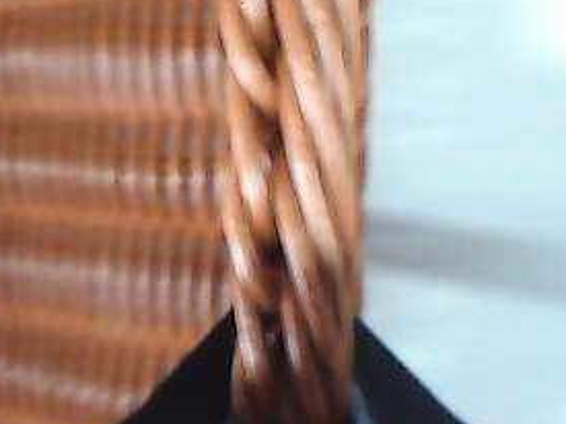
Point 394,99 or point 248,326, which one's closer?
point 248,326
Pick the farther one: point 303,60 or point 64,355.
point 64,355
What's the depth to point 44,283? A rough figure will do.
21 cm
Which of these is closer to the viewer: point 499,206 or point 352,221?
point 352,221
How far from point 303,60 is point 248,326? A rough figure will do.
3 cm
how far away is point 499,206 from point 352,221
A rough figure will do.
10 cm
